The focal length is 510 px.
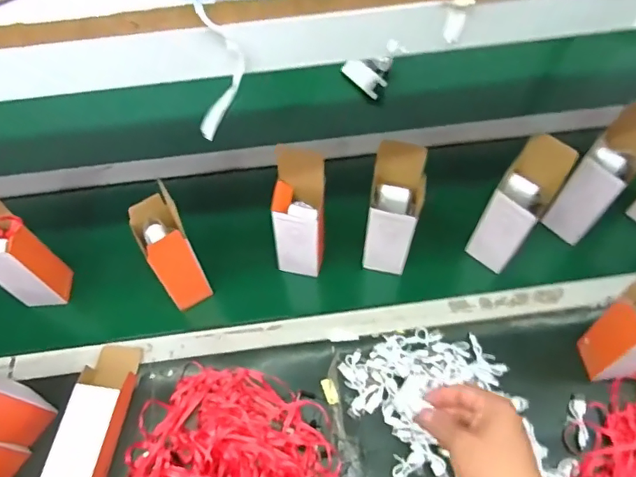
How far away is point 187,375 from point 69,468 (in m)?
0.187

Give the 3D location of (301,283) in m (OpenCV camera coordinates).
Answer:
(-0.029, 0.079, 0.889)

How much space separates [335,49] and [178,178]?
2.060 feet

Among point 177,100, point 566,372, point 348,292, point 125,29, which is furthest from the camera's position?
point 177,100

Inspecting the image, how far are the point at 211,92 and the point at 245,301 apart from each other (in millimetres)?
454

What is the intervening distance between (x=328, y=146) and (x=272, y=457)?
53.4 cm

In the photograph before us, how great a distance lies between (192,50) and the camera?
333 millimetres

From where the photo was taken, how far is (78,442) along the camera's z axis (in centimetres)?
67.7

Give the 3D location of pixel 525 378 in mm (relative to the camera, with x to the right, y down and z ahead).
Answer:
(303, 205, 739)

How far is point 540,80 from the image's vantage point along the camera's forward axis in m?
1.406

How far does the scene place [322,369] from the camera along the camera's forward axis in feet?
2.477

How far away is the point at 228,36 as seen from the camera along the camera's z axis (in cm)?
32.7

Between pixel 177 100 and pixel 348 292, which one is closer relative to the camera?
pixel 348 292

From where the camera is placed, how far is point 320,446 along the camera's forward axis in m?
0.694

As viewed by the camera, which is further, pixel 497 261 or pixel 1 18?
pixel 497 261

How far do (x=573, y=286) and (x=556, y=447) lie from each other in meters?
0.251

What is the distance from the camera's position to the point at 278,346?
771mm

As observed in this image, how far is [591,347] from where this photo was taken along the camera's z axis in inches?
27.70

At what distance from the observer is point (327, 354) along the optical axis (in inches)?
29.97

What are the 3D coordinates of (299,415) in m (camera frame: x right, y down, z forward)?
(-0.026, 0.249, 0.711)

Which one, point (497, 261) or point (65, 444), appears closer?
point (65, 444)

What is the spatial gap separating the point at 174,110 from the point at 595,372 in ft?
2.954

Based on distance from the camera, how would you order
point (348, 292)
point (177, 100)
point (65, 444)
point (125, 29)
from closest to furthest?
point (125, 29), point (65, 444), point (348, 292), point (177, 100)
